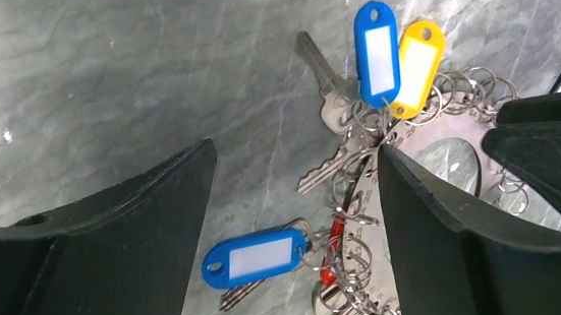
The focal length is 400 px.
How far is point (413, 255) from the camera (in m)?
0.096
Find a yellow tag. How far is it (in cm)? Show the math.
Position in the image: (423, 47)
Edges: (404, 118), (428, 21)
Apparent span = √((428 - 404)² + (118 - 21)²) = 100 px
Actual span ≈ 4.8 cm
Depth = focal length · actual span / apparent span = 400 · 4.8 / 100 = 19.2 cm
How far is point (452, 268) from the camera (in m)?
0.071
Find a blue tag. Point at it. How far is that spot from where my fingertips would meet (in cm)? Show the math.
Where the fingertips would meet: at (293, 150), depth ≈ 14.9 cm
Blue tag: at (241, 260), depth ≈ 17.2 cm
Ahead = object depth - fingertip depth = 17.2 - 14.9 = 2.3 cm
Right of the fingertips ≈ -2.3 cm
Down from the fingertips ≈ 5.1 cm
Total distance = √(ahead² + right² + down²) = √(2.3² + (-2.3)² + 5.1²) = 6.0 cm
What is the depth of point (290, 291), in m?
0.197
